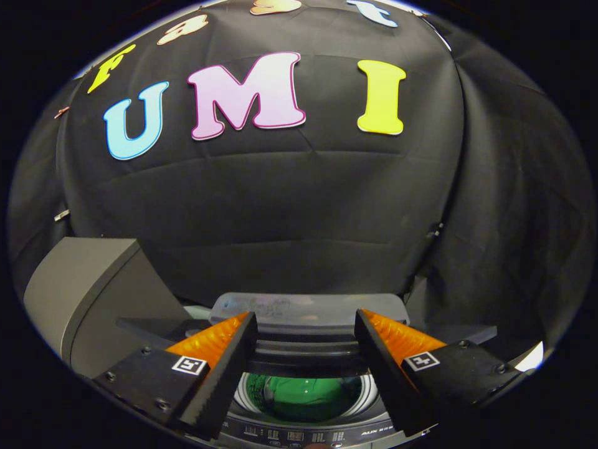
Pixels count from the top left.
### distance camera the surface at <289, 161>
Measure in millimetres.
620

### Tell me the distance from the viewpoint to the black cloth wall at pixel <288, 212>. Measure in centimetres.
72

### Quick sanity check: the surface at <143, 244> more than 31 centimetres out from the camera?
Yes

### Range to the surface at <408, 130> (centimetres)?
55

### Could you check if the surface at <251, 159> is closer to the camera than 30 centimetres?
No

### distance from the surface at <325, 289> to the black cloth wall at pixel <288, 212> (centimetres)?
51

